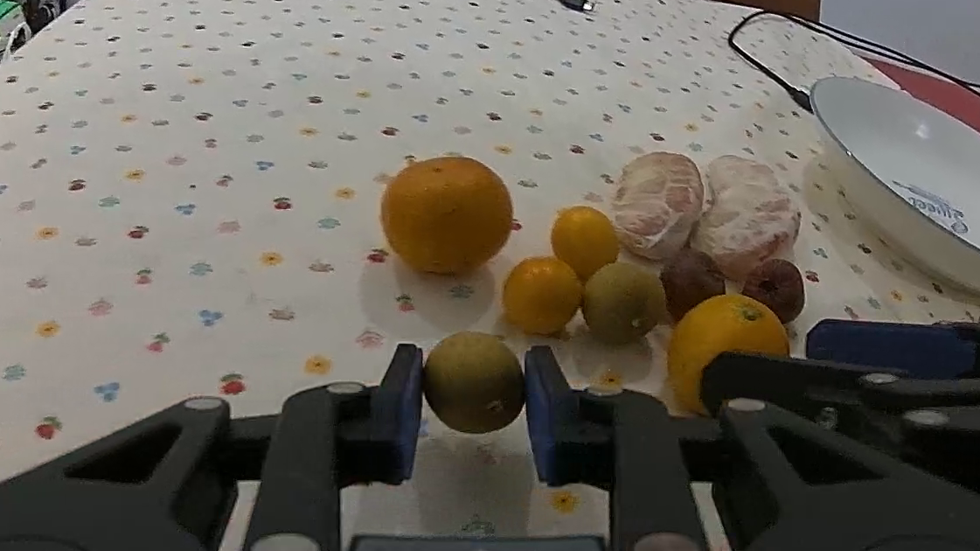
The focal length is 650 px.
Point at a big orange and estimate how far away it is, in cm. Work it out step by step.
Location: (448, 212)
Edges: (380, 215), (512, 215)
Size in pixels = 512 - 380 = 132 px
Physical size ~ 4.4 cm
Depth = focal length * physical size / size in pixels = 650 * 4.4 / 132 = 21.7 cm
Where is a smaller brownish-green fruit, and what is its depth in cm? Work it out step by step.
Location: (472, 379)
Edges: (473, 331), (473, 433)
Size in pixels = 433 - 331 = 102 px
Physical size ~ 2.4 cm
Depth = focal length * physical size / size in pixels = 650 * 2.4 / 102 = 15.3 cm
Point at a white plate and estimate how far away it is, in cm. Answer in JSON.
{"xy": [923, 177], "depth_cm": 35.1}
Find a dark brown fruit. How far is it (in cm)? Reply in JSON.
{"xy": [778, 284], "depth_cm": 21.8}
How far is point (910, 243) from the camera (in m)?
0.262
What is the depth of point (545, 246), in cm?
24.8
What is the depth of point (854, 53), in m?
0.634
